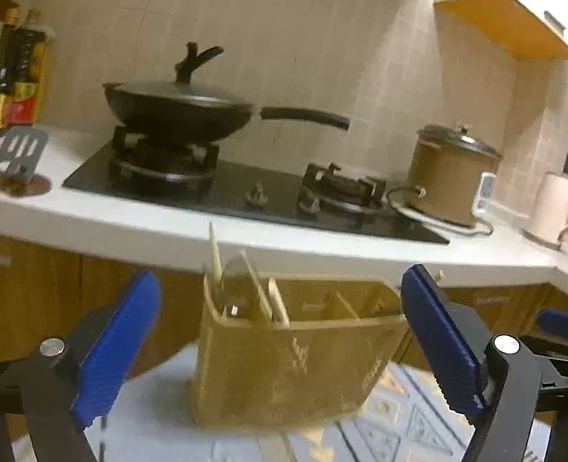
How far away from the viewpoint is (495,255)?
0.712 m

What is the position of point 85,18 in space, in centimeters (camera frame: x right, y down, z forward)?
(-54.4, -55.5, 73.6)

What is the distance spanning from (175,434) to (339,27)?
1.073m

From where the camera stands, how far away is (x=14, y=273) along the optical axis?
0.399 meters

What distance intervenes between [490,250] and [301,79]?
27.73 inches

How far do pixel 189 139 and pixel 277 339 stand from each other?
0.479 m

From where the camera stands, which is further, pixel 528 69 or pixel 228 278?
pixel 528 69

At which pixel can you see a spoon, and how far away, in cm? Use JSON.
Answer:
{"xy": [232, 289], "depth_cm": 31.7}

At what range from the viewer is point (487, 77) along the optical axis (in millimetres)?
1165

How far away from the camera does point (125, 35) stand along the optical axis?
0.794 meters

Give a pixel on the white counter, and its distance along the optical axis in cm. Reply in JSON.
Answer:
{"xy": [142, 217], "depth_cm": 44.6}

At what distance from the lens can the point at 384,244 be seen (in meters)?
0.603

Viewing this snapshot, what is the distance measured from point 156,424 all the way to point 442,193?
2.812 feet

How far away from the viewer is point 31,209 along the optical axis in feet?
1.203

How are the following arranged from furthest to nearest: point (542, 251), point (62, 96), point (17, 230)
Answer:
point (542, 251) > point (62, 96) > point (17, 230)

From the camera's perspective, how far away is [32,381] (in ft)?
0.214

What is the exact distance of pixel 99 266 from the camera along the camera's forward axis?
432mm

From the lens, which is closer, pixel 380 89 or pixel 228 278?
pixel 228 278

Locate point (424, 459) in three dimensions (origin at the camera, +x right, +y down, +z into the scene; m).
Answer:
(0.147, 0.250, 0.307)

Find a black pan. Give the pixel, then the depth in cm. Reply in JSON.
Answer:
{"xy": [177, 114], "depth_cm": 56.5}
